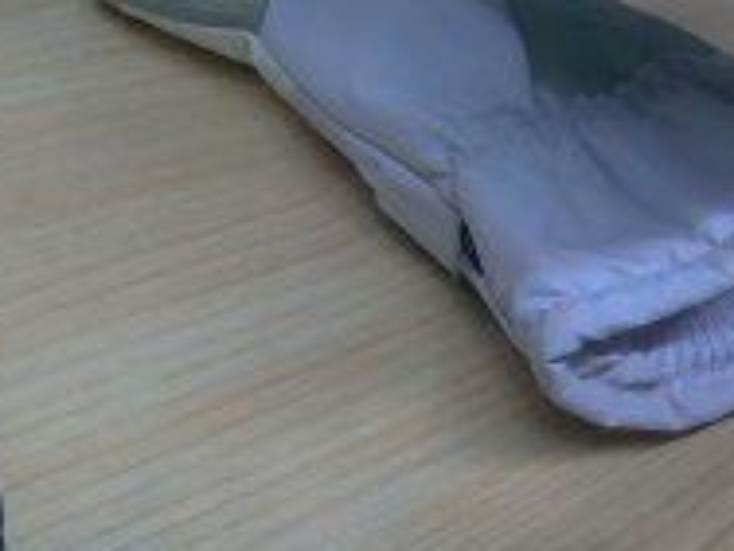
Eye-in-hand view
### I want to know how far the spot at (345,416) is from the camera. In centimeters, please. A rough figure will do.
Somewhere near 16 cm.

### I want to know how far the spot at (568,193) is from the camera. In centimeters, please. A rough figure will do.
Somewhere near 16 cm.

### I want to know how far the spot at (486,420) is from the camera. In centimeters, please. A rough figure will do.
Somewhere near 16 cm.

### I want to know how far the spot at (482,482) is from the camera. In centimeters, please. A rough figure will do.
Somewhere near 15 cm.

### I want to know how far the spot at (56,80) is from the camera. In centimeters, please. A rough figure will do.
Somewhere near 25 cm.

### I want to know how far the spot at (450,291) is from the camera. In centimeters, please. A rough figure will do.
Somewhere near 18 cm.

